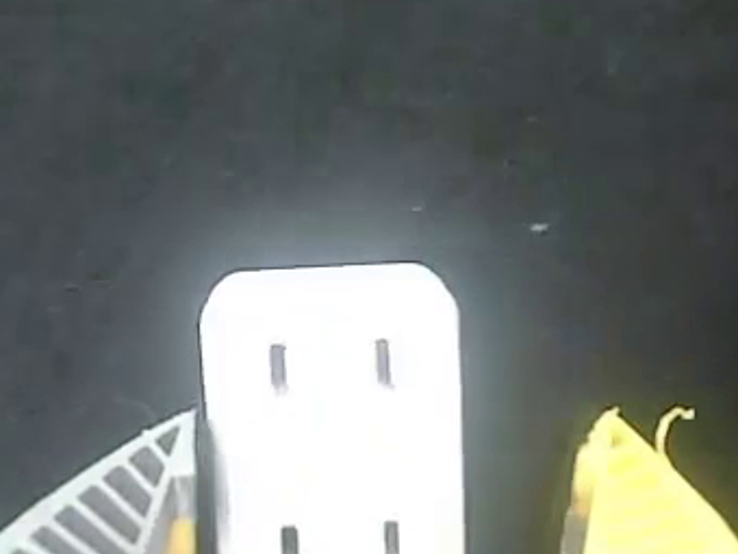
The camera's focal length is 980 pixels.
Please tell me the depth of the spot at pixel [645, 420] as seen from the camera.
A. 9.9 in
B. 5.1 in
B. 5.1 in
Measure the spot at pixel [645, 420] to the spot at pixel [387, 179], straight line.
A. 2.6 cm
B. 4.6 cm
B. 4.6 cm
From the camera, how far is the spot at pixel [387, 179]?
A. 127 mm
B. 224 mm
A. 127 mm
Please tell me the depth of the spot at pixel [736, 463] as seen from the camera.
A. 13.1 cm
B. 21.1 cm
A. 13.1 cm
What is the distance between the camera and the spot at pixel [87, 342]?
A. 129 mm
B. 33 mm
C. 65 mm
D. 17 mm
A. 129 mm
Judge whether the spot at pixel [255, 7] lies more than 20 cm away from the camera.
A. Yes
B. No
B. No
